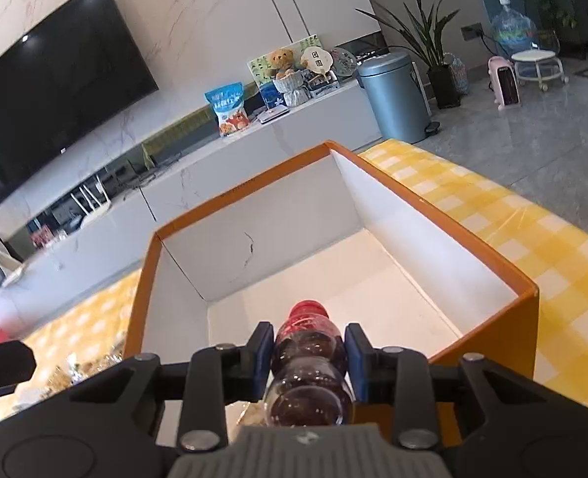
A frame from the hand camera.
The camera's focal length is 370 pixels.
Estimate depth: the spot at (353,14).
=> Looks like 1.66 metres.
So how far away from us is the spot at (18,136) in this picture?
=> I'd estimate 1.50 metres.
Could you estimate how far the spot at (79,201) is from the camera?
=> Roughly 1.80 metres from the viewpoint.
From the camera, how far is the spot at (89,5)?
=> 1.30 metres, roughly.
From the camera's point of view, which is nearer: the spot at (420,25) or the spot at (200,396)?
=> It looks like the spot at (200,396) is nearer.
Estimate depth: the spot at (423,159).
=> I'd estimate 0.49 metres.
Length of the straight line joining the spot at (89,5) and the spot at (200,396)?
=> They're about 1.93 metres apart.
